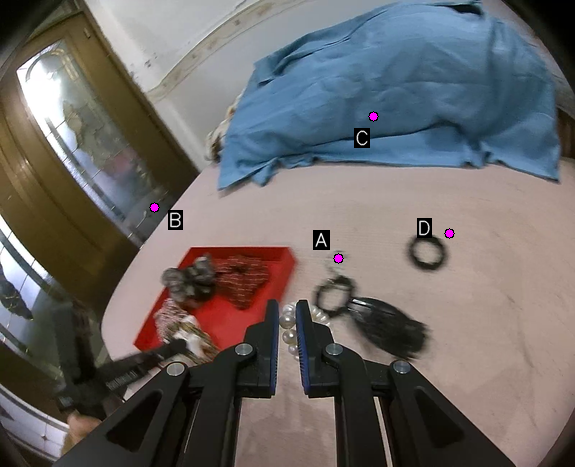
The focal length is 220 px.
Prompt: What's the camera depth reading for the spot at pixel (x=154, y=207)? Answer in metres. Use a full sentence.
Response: As far as I can tell, the spot at pixel (x=154, y=207) is 1.029m from the camera.

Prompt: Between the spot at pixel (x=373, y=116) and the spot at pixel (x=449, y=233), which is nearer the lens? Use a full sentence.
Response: The nearer to the camera, of the spot at pixel (x=449, y=233) and the spot at pixel (x=373, y=116), is the spot at pixel (x=449, y=233).

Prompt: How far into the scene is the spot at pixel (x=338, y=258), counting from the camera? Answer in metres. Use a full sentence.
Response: The spot at pixel (x=338, y=258) has a depth from the camera of 0.305m.

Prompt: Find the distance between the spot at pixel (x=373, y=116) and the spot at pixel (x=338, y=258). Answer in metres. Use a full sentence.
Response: The distance of the spot at pixel (x=373, y=116) from the spot at pixel (x=338, y=258) is about 0.325m.

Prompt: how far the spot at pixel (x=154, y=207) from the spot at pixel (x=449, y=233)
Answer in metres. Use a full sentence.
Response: The 3D distance between the spot at pixel (x=154, y=207) and the spot at pixel (x=449, y=233) comes to 1.236m.

